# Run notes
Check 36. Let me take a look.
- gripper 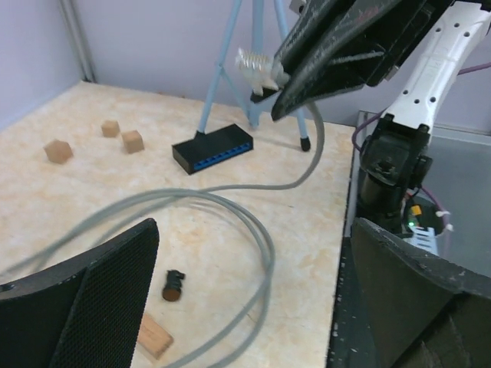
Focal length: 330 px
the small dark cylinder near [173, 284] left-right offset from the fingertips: left 10.0 cm
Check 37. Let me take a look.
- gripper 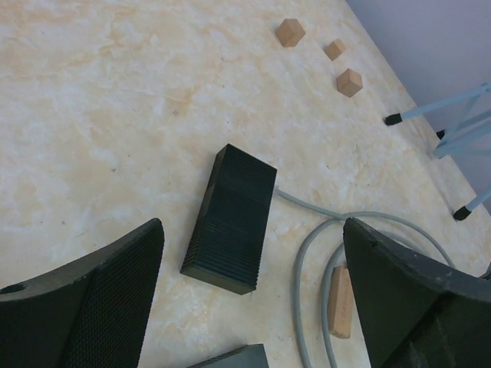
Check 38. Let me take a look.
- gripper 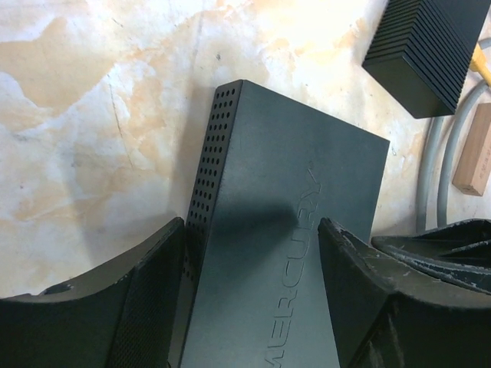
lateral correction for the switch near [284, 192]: right
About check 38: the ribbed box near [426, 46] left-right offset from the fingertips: right 10.2 cm
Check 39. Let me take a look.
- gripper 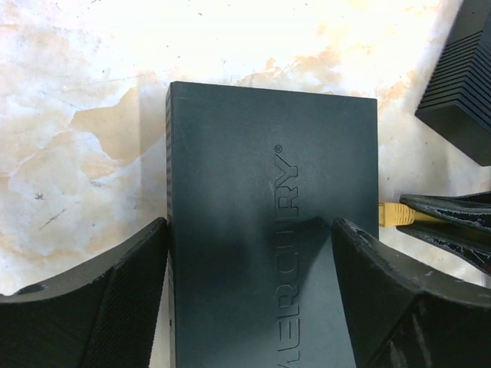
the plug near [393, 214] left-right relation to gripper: right
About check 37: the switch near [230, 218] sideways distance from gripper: left 2.3 cm
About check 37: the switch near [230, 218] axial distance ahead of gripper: 9.9 cm
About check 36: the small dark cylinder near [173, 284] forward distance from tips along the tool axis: 8.7 cm
